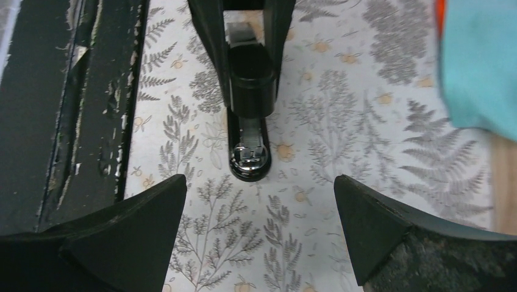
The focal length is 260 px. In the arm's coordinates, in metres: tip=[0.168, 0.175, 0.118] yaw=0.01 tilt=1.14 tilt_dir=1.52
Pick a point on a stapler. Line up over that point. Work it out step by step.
Stapler: at (246, 60)
Spot straight below the gripper: (247, 197)
Offset right in the picture ≈ -0.008 m
Offset up in the picture ≈ 0.072 m
Picture right, in the arm's axes = (cos(yaw), sin(yaw)) = (cos(0.01), sin(0.01)) = (1.000, 0.010)
Picture up, in the arm's axes = (-sin(yaw), cos(yaw)) = (-0.010, 1.000)
Move = offset right · picture right + offset up · picture up = -0.008 · (1.000, 0.010) + 0.072 · (-0.010, 1.000) = (-0.009, 0.072) m
Target = tip + move = (0.168, 0.175) + (-0.009, 0.072) = (0.159, 0.247) m
Distance to move = √((-0.009)² + 0.072²) = 0.073 m
Lined up to begin with (within 0.02 m)? 0.073 ≥ 0.02, so no
